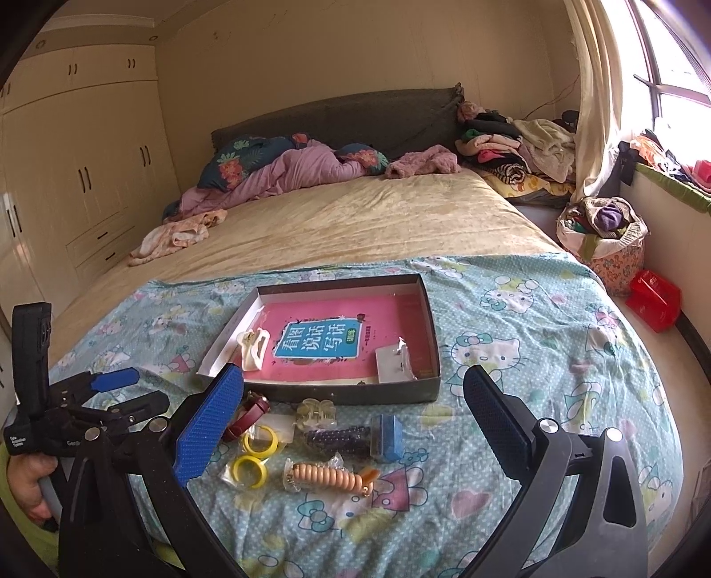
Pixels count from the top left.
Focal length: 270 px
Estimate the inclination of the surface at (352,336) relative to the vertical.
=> about 88 degrees
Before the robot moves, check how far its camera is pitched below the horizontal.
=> about 32 degrees
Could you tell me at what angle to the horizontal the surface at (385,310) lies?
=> about 0 degrees
